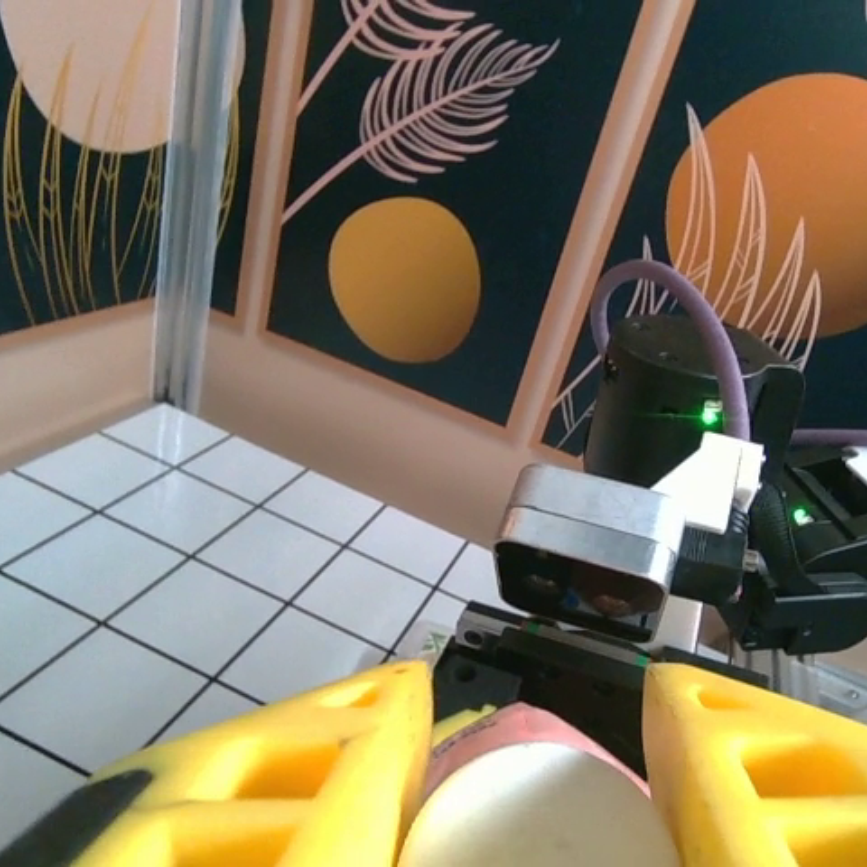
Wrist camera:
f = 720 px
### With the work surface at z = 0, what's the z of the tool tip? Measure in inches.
To bring its tips level with the work surface, the hand must descend 15.1 inches.

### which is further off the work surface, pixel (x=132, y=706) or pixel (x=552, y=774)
The one that's higher is pixel (x=552, y=774).

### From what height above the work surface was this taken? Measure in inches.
The lens's height over the work surface is 17.9 inches.

